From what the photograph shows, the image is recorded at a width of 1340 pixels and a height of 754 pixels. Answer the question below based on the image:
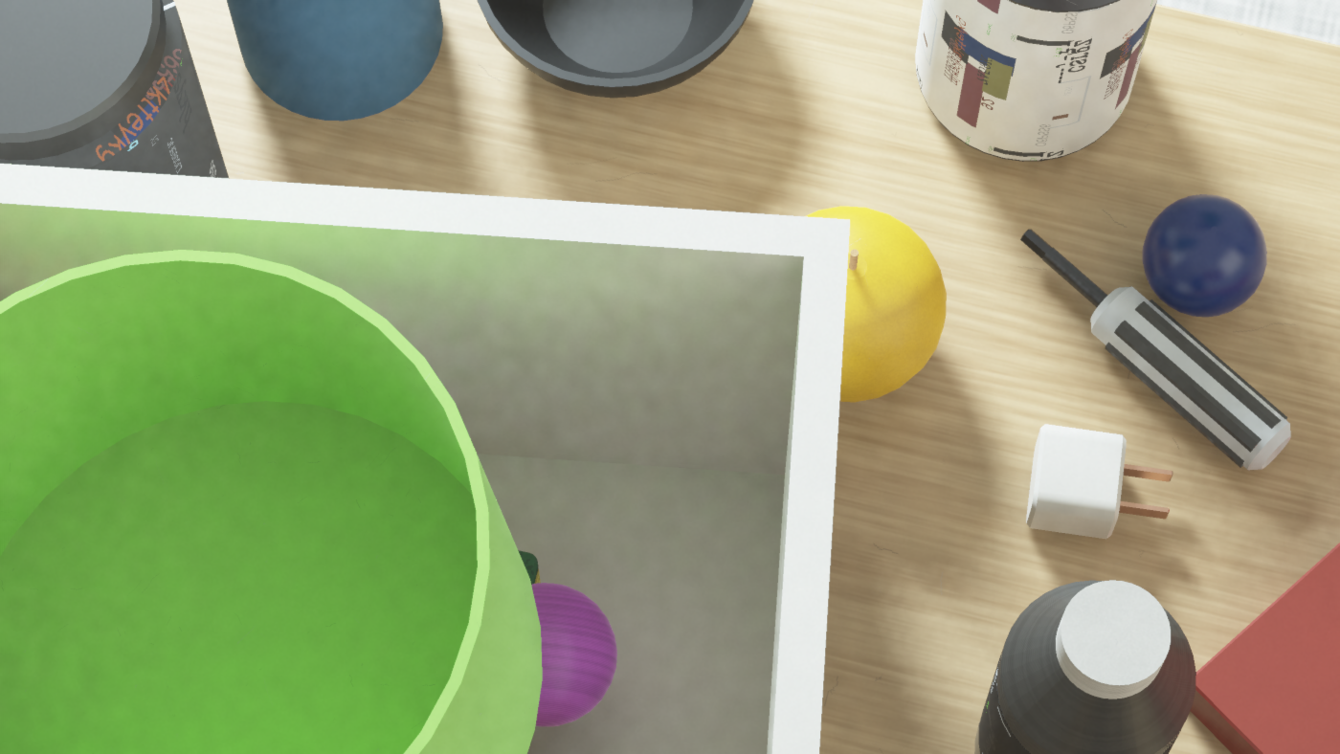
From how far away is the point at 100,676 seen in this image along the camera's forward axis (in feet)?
2.75

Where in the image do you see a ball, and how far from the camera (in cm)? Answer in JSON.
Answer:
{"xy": [1204, 255], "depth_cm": 97.5}

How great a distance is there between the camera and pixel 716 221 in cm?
83.4

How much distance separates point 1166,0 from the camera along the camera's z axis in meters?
1.75

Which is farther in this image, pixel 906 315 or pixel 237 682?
pixel 906 315

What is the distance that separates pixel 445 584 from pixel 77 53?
19.1 cm

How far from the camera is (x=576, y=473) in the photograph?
0.98 metres

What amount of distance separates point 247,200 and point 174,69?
0.08 m

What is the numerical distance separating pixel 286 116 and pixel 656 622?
0.720ft

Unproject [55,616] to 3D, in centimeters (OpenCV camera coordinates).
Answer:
(-16.9, 6.6, 84.7)

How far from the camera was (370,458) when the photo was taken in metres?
0.85

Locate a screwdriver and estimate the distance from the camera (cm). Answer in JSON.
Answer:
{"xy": [1178, 367], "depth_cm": 98.0}

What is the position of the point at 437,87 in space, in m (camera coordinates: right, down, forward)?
(-0.079, -0.098, 1.042)

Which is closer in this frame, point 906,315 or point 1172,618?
point 1172,618

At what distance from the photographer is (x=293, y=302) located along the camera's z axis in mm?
791

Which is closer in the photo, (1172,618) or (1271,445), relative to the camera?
(1172,618)

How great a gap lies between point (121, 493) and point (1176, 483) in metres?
0.34

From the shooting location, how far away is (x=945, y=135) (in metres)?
1.03

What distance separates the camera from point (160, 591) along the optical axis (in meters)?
0.85
